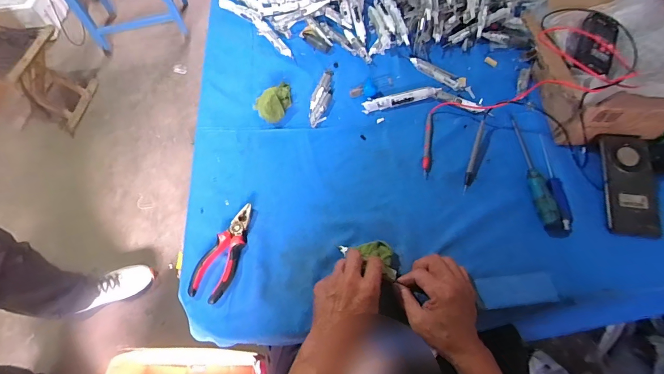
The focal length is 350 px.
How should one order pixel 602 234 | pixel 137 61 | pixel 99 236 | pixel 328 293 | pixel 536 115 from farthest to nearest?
pixel 137 61, pixel 99 236, pixel 536 115, pixel 602 234, pixel 328 293

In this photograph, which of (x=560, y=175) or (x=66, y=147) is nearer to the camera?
(x=560, y=175)

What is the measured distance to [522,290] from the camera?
1.673ft

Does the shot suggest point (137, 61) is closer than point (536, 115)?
No

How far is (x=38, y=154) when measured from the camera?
4.594 feet

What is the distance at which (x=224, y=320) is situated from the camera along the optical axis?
0.51 metres

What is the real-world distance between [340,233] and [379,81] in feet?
1.12

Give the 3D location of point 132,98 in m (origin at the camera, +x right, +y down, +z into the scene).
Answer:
(-0.898, -0.396, 1.590)

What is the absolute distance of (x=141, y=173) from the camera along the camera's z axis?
1344 mm

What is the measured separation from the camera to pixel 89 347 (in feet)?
3.50

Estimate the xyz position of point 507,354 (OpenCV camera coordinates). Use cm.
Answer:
(32.0, 30.5, 64.4)

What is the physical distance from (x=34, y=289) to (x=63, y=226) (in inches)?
15.35

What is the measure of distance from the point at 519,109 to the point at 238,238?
0.54m

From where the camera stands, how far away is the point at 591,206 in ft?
1.81

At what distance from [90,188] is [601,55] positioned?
1512 mm

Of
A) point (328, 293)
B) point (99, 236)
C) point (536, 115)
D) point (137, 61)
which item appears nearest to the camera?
point (328, 293)

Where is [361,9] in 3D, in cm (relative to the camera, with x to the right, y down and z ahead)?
(6.6, -40.0, 79.6)

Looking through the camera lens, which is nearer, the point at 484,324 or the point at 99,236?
the point at 484,324

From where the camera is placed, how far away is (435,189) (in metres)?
0.59

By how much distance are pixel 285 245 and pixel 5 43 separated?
4.971 ft

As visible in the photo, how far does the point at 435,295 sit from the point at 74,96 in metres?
1.72

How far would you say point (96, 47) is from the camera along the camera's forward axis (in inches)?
66.05

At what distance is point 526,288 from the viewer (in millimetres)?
510
